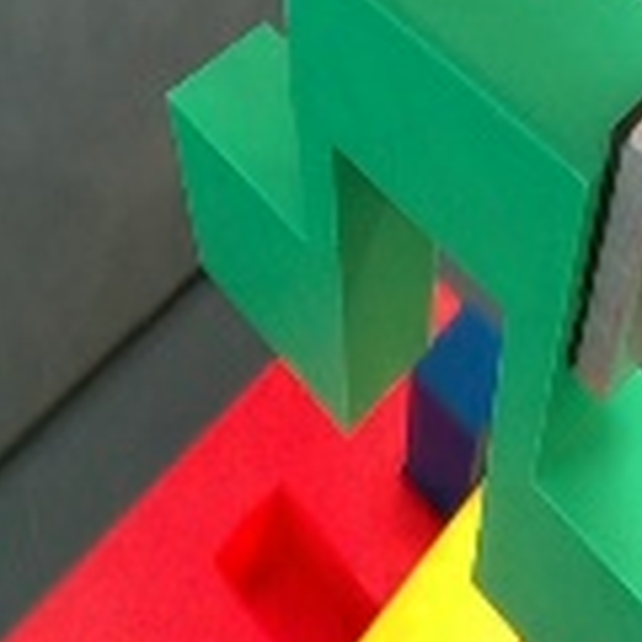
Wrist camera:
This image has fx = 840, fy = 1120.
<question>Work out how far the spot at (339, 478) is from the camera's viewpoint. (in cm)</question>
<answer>32.0 cm</answer>
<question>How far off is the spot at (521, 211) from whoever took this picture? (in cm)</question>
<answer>12.6 cm</answer>
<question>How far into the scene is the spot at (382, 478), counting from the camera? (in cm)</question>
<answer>31.9 cm</answer>
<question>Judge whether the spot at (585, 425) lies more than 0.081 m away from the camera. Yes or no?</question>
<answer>yes</answer>
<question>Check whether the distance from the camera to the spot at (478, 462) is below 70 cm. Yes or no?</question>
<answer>yes</answer>
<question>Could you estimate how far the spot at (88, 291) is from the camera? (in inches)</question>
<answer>16.0 in</answer>
